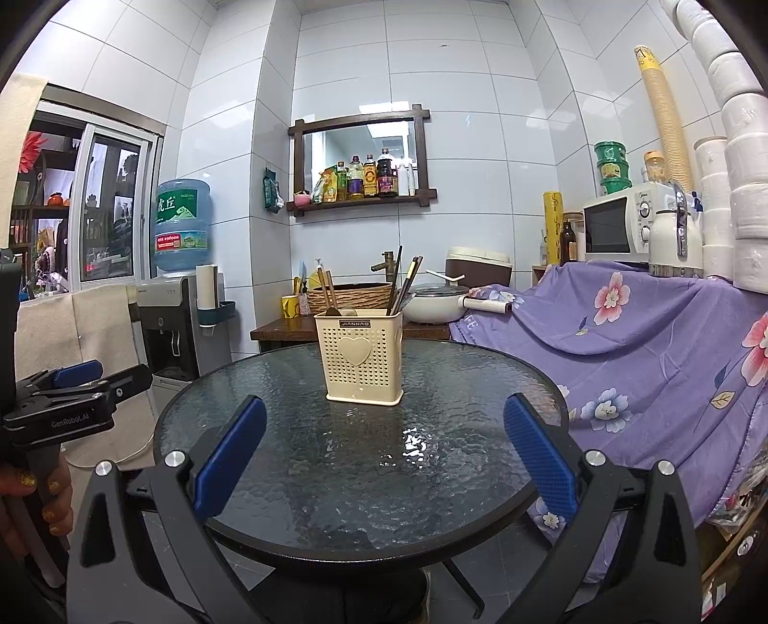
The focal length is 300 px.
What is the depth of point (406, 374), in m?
0.64
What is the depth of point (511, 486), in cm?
26.6
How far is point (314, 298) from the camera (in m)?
1.16
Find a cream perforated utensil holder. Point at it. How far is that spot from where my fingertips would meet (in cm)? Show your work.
Where the fingertips would meet: at (386, 391), depth ≈ 12.9 cm
Cream perforated utensil holder: at (361, 349), depth ≈ 48.5 cm
Forward = object depth − fingertip depth = 48.5 − 12.9 = 35.6 cm
Right of the fingertips ≈ -3.8 cm
Down from the fingertips ≈ 2.8 cm
Straight-line distance = √(forward² + right² + down²) = √(35.6² + (-3.8)² + 2.8²) = 35.9 cm
